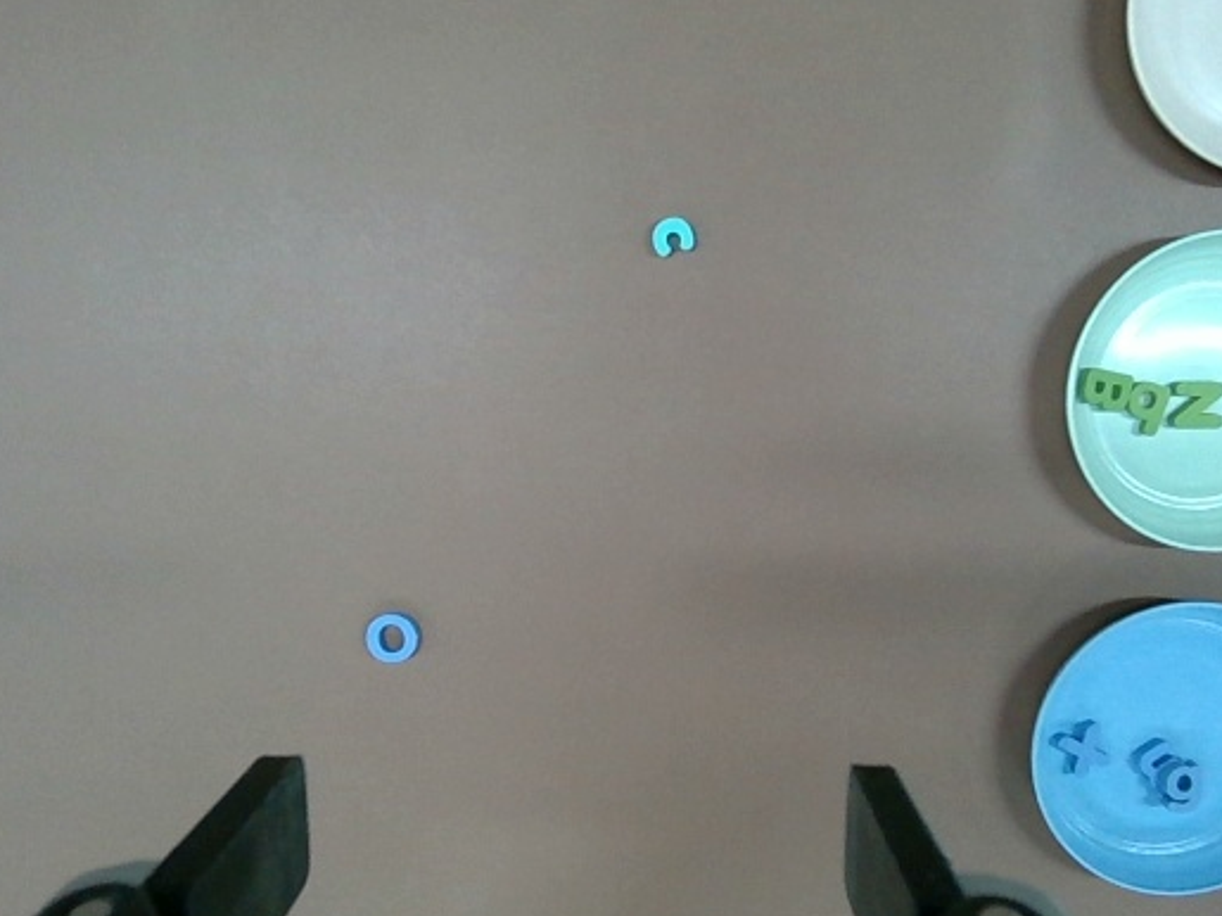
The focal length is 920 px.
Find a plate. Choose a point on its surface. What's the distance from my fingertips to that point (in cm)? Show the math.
Where the fingertips would meet: at (578, 809), depth: about 16.4 cm
Plate: at (1206, 677), depth: about 59.9 cm
Ahead = object depth - fingertip depth = 59.9 - 16.4 = 43.5 cm
Right of the fingertips: about 38.5 cm
Down from the fingertips: about 8.0 cm
Straight-line distance = sqrt(ahead^2 + right^2 + down^2) = sqrt(43.5^2 + 38.5^2 + 8.0^2) = 58.6 cm
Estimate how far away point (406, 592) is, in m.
0.595
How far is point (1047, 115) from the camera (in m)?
0.565
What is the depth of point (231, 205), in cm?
56.5
